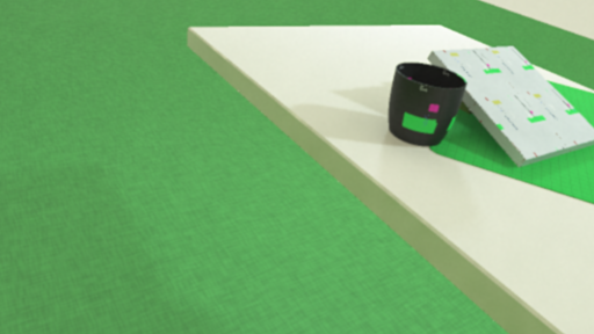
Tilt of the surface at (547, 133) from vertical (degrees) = 69
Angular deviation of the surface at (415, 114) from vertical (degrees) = 5
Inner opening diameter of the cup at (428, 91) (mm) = 65
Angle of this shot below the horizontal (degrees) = 31
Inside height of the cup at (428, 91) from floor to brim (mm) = 59
